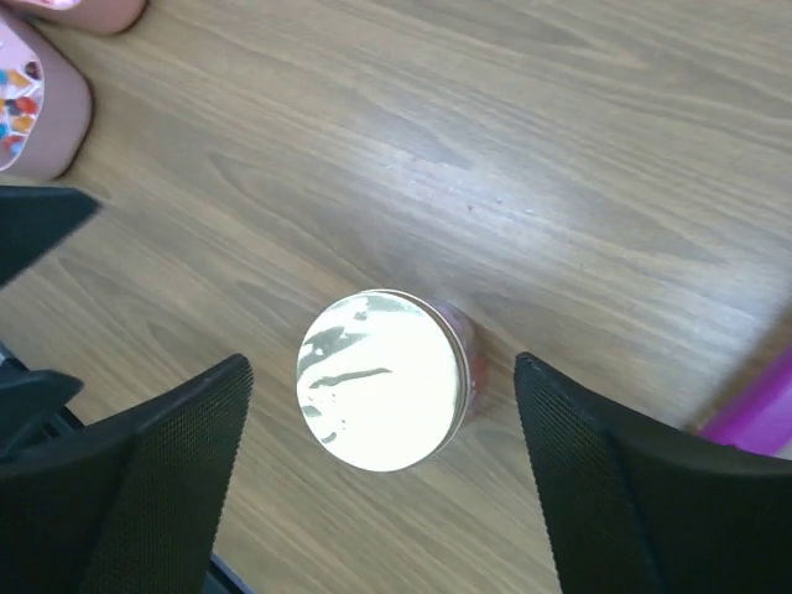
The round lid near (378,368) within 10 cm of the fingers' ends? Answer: yes
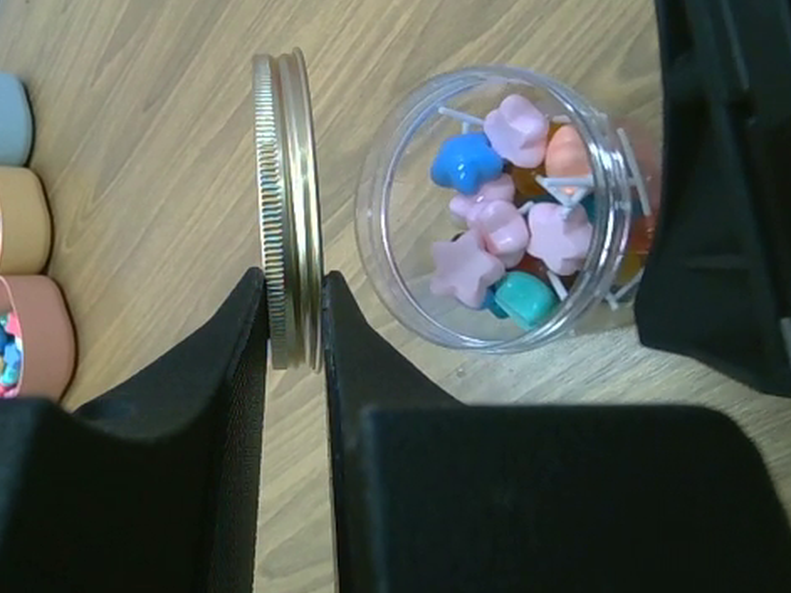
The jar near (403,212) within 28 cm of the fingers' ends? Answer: yes
